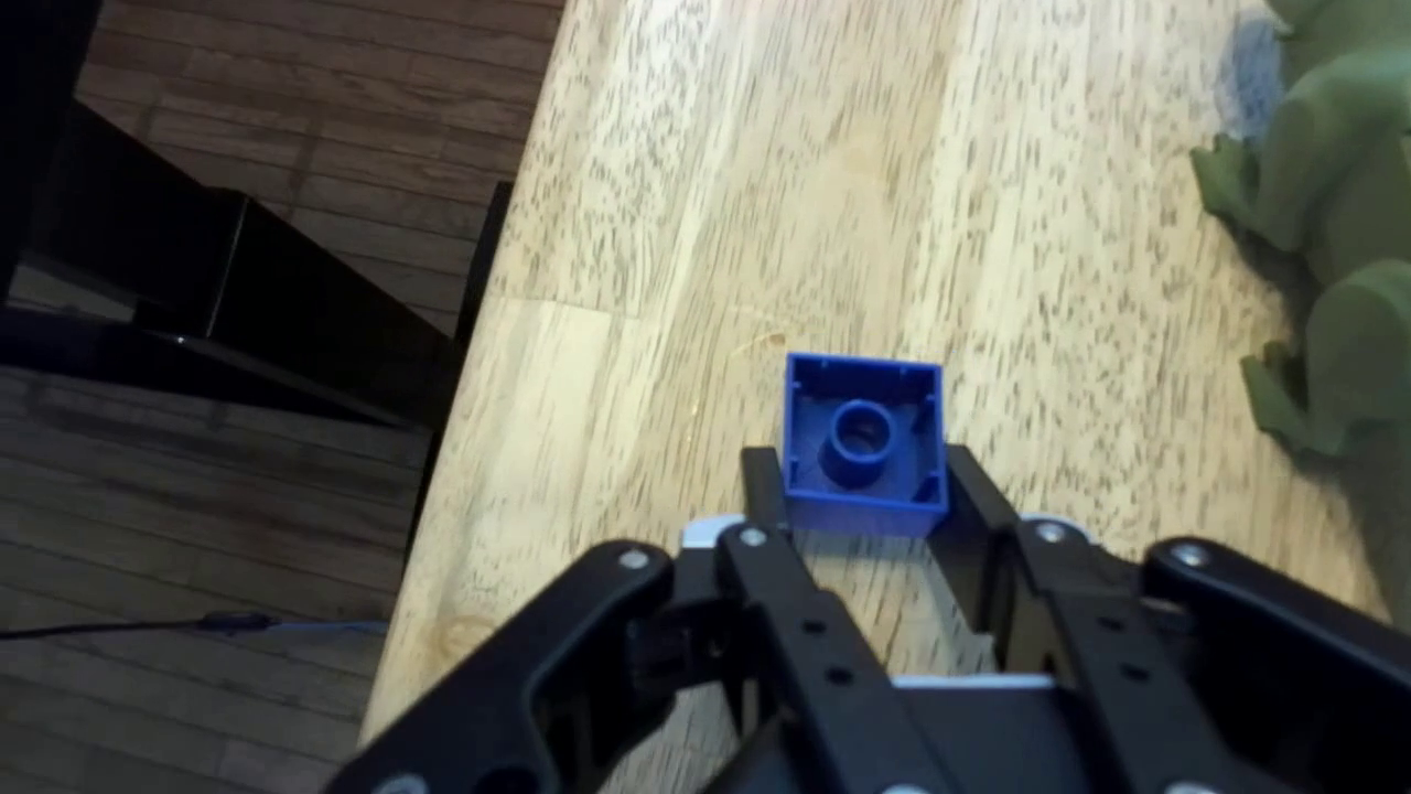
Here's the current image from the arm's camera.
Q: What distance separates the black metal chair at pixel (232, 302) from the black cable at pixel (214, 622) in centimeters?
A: 75.0 cm
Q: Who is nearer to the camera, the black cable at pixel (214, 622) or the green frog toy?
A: the green frog toy
